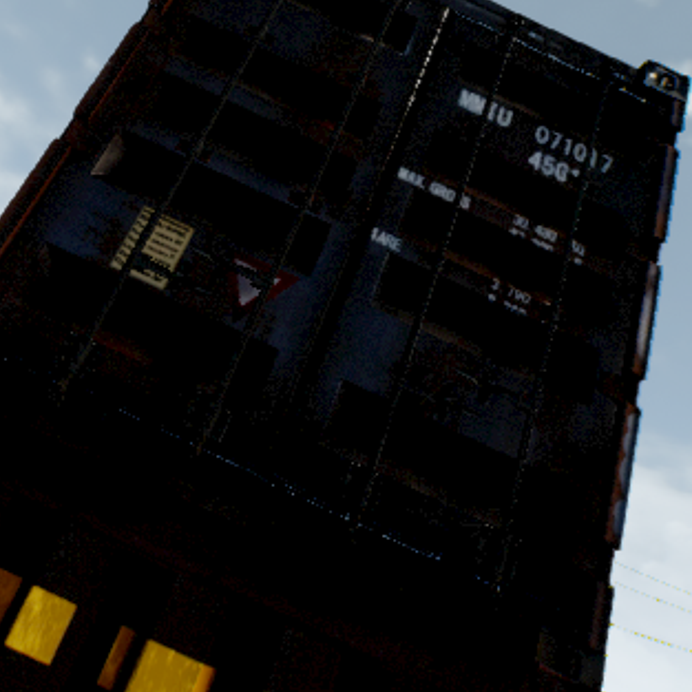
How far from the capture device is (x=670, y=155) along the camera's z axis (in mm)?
3587

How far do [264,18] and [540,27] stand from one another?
1532 millimetres

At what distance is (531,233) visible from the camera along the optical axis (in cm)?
327

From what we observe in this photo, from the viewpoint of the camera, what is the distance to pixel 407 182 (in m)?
3.15

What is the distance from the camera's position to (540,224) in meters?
3.31

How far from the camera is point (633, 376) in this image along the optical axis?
3132 millimetres

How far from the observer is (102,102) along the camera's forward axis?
2790mm

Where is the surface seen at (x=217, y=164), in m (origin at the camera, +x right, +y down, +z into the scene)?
(-0.54, -0.78, 2.89)

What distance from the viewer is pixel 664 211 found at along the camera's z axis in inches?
136

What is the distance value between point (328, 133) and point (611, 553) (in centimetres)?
201

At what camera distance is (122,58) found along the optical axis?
9.31ft

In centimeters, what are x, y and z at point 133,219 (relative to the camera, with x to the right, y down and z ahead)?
(-85, -51, 270)

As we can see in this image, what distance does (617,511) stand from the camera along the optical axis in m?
2.89

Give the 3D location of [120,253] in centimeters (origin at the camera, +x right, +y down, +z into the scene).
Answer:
(-88, -37, 265)
